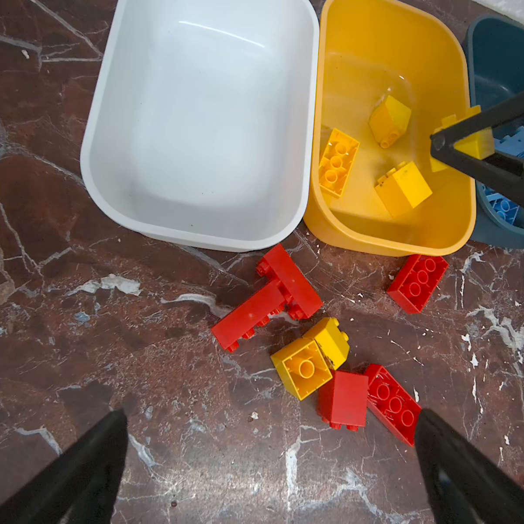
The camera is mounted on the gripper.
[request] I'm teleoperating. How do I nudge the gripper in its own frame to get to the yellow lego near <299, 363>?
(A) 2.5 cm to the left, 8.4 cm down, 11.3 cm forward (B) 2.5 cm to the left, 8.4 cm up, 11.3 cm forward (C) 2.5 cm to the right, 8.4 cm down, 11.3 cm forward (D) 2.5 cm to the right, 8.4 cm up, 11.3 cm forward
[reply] C
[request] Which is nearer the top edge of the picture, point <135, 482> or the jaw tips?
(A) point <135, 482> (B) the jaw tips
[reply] B
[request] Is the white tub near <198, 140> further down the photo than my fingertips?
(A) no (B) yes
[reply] A
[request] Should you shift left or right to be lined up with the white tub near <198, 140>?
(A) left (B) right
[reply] A
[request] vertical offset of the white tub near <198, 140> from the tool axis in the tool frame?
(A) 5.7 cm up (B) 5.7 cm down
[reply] A
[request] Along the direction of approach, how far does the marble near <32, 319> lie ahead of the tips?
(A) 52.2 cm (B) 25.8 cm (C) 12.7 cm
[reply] C
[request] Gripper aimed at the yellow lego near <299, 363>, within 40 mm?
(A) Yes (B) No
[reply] B
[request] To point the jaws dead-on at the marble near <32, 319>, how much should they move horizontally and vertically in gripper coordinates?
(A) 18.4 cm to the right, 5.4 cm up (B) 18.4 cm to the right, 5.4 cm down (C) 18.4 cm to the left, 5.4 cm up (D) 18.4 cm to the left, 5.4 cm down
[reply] D
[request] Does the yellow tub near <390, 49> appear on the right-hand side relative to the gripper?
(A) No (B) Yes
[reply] B
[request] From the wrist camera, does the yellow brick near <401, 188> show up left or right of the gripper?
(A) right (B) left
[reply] A
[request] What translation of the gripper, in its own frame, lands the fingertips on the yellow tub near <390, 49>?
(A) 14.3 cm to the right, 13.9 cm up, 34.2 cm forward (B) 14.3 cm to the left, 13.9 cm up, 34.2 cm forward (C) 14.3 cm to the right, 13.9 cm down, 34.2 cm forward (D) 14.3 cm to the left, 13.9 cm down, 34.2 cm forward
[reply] A
